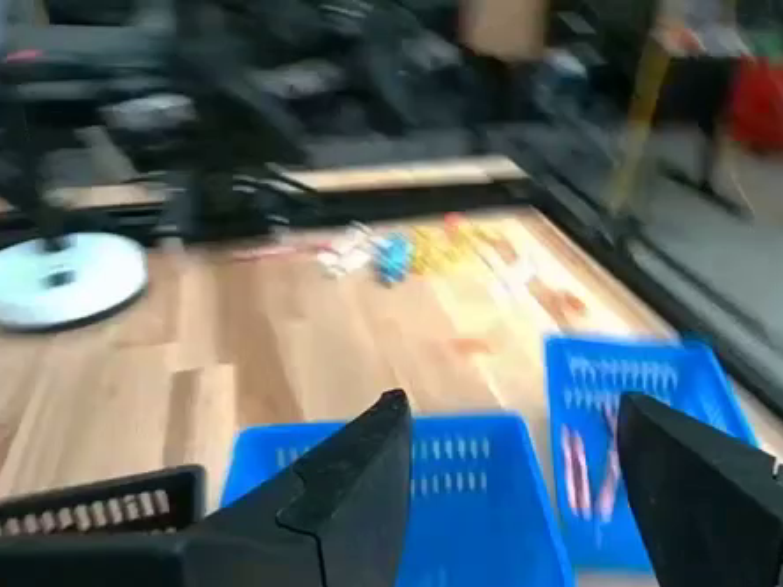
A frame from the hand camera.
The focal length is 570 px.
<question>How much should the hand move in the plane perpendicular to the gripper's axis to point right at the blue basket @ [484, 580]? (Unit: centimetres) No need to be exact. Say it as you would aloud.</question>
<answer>Left by zero centimetres and down by eighteen centimetres</answer>
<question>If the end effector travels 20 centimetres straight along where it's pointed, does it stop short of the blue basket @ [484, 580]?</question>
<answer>Nope</answer>
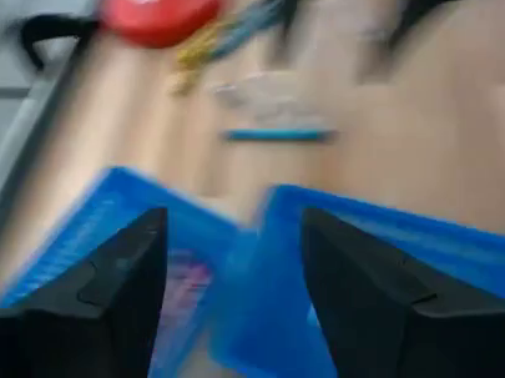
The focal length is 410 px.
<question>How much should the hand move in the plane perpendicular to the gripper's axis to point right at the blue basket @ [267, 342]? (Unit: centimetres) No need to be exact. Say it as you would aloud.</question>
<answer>Right by three centimetres and down by fifteen centimetres</answer>
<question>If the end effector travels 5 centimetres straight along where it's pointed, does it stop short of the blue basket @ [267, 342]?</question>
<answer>Yep</answer>
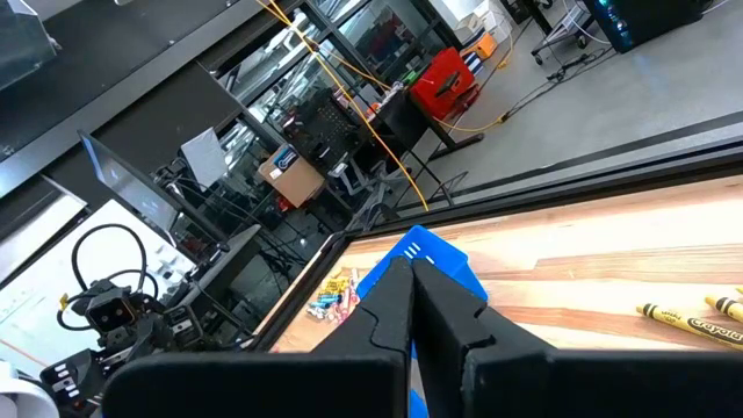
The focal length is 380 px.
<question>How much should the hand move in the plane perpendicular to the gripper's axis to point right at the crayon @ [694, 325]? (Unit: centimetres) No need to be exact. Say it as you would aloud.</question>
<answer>Right by seventeen centimetres and down by eight centimetres</answer>
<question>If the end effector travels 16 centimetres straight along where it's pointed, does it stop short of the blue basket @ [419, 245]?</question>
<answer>Yep</answer>
